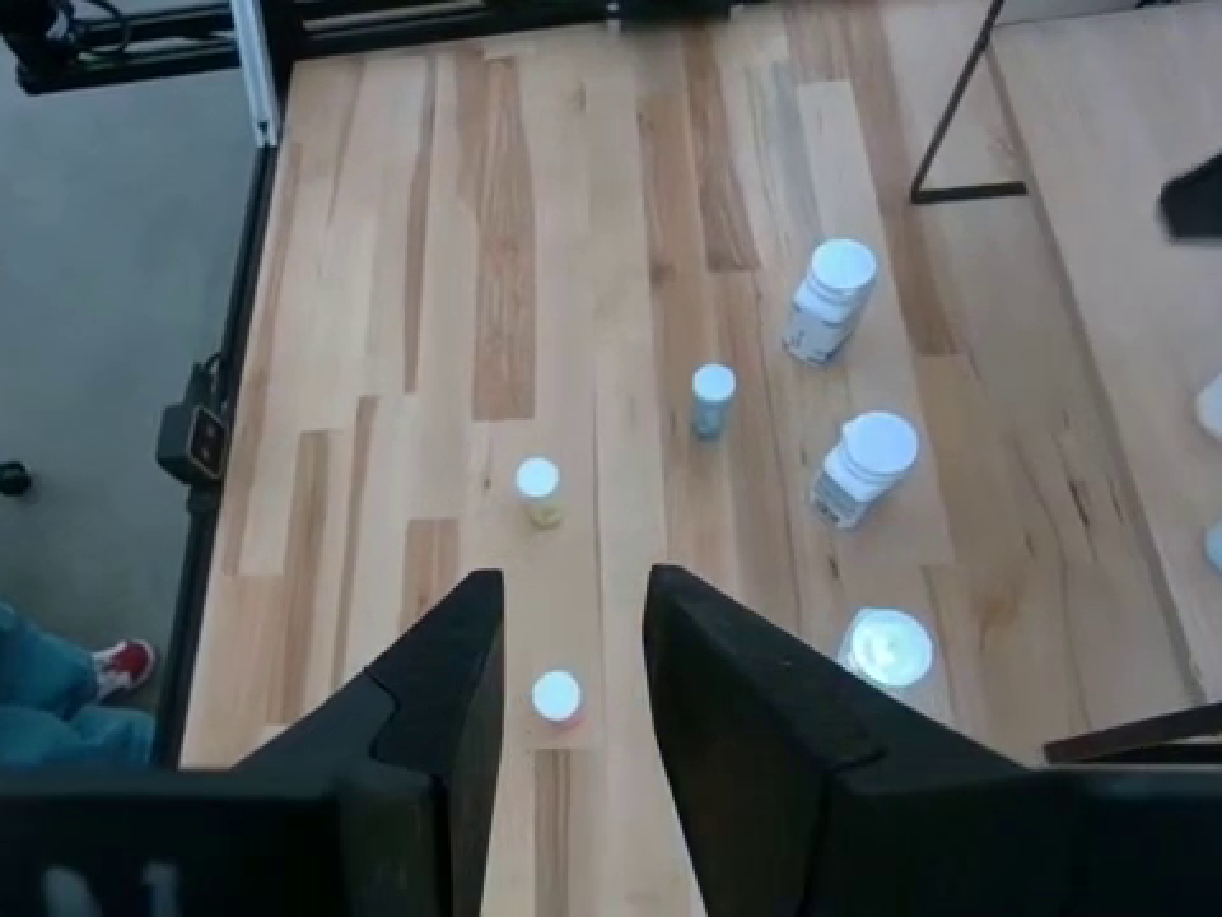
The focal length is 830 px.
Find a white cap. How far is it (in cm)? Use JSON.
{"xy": [892, 650], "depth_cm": 41.8}
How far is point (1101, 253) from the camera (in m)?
0.418
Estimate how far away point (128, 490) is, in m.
1.673
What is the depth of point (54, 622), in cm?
157.4
